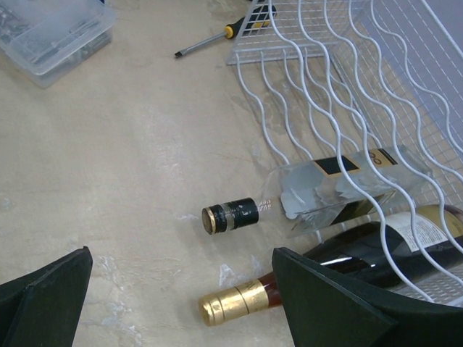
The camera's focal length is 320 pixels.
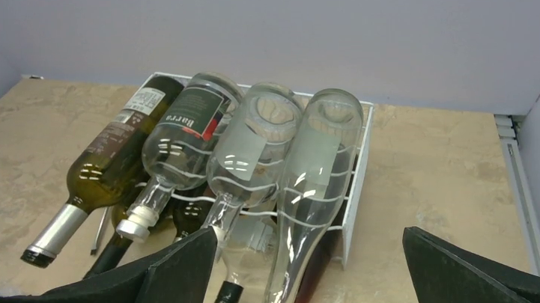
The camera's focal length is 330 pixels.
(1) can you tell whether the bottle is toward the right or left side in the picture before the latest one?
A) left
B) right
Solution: B
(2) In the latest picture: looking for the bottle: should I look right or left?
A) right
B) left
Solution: B
